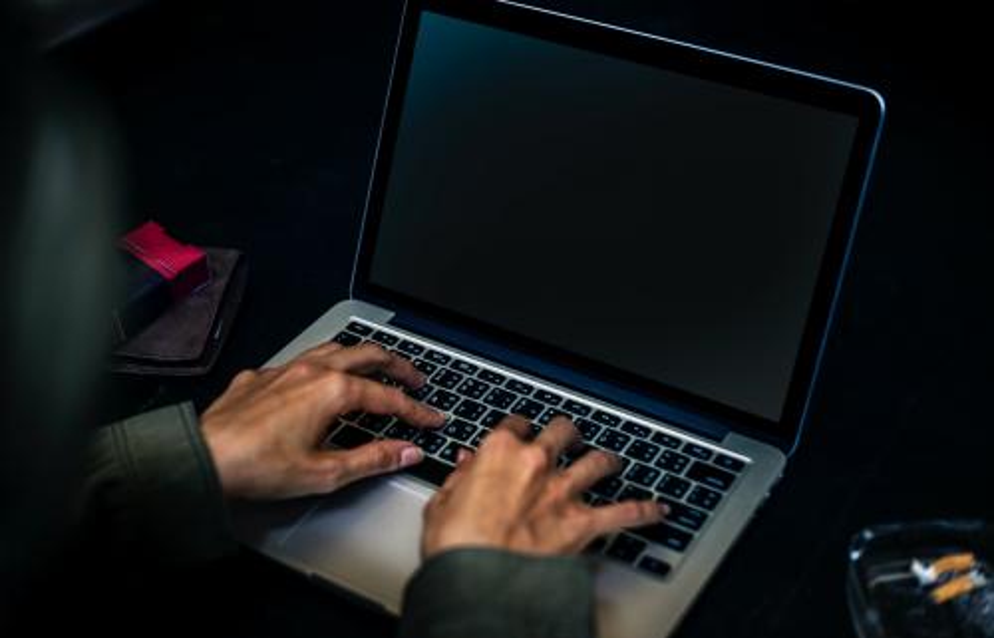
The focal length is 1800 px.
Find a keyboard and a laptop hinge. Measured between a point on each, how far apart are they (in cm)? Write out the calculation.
Keyboard: at (539, 404), depth ≈ 116.1 cm
Laptop hinge: at (561, 374), depth ≈ 118.2 cm
Difference in the image plane ≈ 2.4 cm
Depth difference = 118.2 - 116.1 = 2.1 cm
Distance = sqrt(difference in the image plane^2 + depth difference^2) = sqrt(2.4^2 + 2.1^2) = 3.2 cm
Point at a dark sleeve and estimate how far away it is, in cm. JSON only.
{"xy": [154, 489], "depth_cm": 104.6}
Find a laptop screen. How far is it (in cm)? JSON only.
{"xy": [611, 207], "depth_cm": 115.1}
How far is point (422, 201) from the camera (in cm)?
120.6
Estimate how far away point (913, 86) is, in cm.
154.4
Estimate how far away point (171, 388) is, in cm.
120.1
